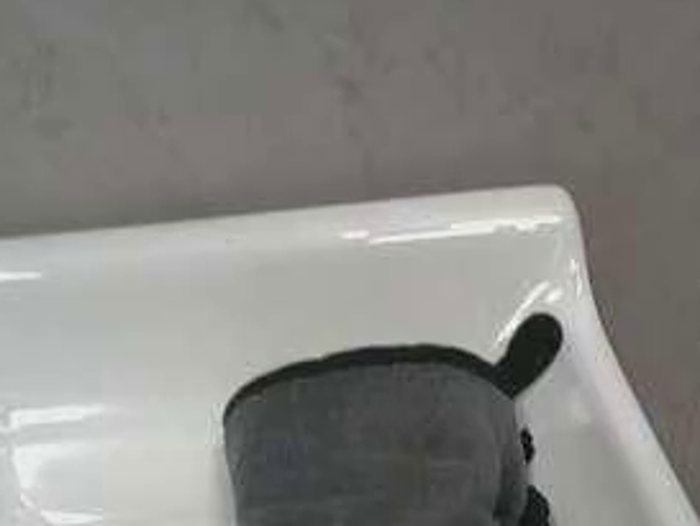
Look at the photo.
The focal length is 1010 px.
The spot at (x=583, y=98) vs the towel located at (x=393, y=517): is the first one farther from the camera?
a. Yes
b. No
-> a.
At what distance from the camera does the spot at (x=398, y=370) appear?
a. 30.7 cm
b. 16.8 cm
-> a.
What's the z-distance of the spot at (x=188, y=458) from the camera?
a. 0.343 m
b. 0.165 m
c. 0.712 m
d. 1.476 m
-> a.
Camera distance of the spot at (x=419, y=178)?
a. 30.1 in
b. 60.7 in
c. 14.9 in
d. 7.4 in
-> c.
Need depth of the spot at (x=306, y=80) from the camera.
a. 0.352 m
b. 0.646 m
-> a.
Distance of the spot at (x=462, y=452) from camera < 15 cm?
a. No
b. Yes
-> a.
